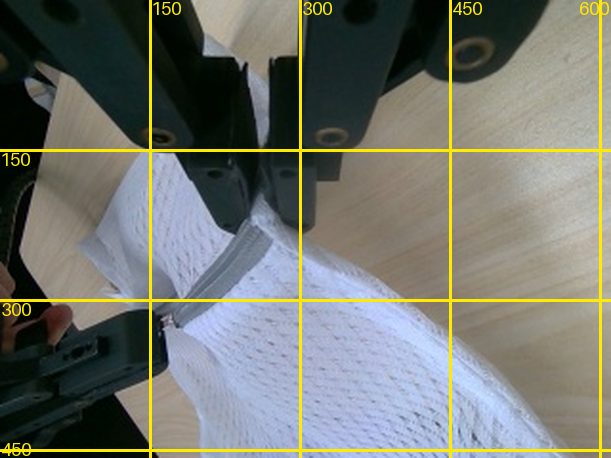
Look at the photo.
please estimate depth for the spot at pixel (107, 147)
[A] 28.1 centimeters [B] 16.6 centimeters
[A] 28.1 centimeters
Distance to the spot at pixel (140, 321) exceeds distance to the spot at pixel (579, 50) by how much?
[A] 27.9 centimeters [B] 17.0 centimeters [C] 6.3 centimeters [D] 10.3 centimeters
[C] 6.3 centimeters
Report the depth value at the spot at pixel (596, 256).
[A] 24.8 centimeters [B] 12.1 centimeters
[B] 12.1 centimeters
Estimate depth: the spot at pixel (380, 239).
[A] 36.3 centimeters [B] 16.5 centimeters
[B] 16.5 centimeters
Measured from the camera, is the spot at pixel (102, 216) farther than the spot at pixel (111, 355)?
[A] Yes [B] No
[A] Yes
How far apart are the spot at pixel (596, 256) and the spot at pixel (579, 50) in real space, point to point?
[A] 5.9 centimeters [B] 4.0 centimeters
[A] 5.9 centimeters
